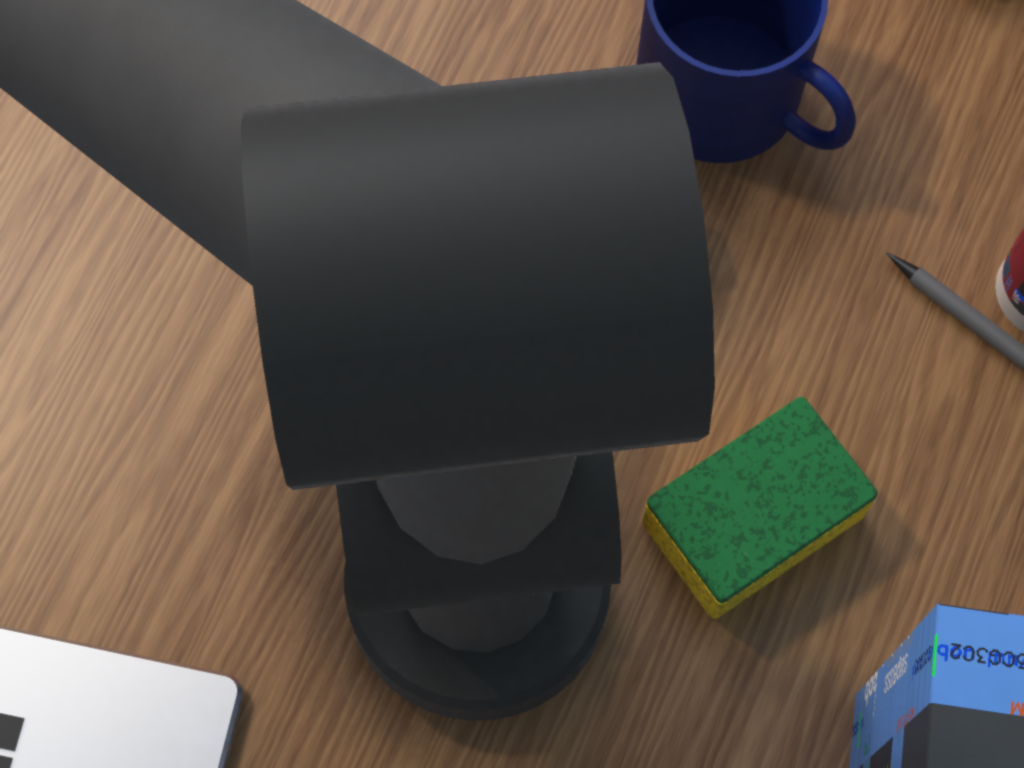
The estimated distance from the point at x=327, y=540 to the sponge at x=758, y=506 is twenty-one centimetres.
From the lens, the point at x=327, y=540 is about ninety-seven centimetres away.
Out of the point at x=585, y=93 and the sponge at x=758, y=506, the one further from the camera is the sponge at x=758, y=506.
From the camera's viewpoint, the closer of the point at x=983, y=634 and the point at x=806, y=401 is the point at x=983, y=634.
